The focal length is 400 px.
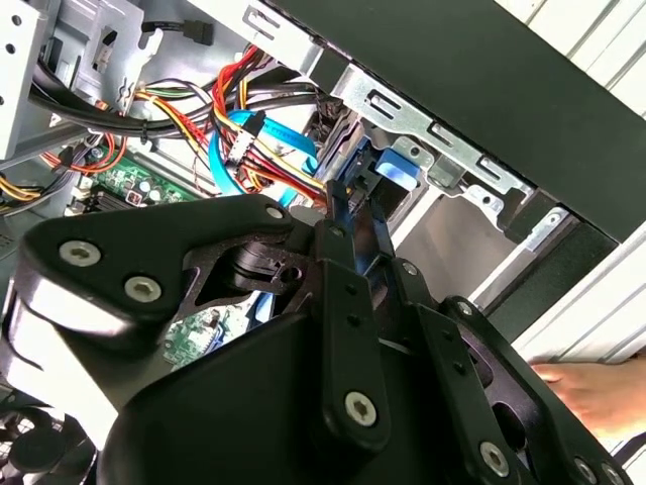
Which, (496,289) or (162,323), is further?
(496,289)

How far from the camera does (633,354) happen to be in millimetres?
389

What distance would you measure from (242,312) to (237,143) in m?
0.245

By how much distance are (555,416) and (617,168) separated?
3.66 inches

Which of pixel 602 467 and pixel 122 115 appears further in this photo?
pixel 122 115

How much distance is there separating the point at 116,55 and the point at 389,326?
0.742ft

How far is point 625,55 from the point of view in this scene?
0.907ft

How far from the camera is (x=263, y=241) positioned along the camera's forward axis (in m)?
0.106

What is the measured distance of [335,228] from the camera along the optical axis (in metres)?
0.120

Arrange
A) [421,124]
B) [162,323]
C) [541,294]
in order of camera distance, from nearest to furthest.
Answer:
1. [162,323]
2. [421,124]
3. [541,294]

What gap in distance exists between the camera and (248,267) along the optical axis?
0.109 metres

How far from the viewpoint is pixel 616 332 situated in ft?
1.238

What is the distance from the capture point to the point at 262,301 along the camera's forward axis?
19.0 centimetres

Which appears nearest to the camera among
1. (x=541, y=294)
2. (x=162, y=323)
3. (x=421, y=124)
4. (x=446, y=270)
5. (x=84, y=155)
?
(x=162, y=323)

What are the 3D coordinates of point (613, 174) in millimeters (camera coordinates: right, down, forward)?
(101, -23, 137)

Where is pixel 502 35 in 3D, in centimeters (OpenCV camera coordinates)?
(5.5, -6.2, 12.0)

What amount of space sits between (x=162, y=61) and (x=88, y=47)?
0.060 metres

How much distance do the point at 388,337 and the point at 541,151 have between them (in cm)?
8.4

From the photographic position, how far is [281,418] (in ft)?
0.215

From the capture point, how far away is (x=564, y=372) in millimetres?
383

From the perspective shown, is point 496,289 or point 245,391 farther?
point 496,289

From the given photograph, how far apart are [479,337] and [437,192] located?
6.9cm

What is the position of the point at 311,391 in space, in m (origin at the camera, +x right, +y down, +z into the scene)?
(-0.002, 0.027, 0.071)
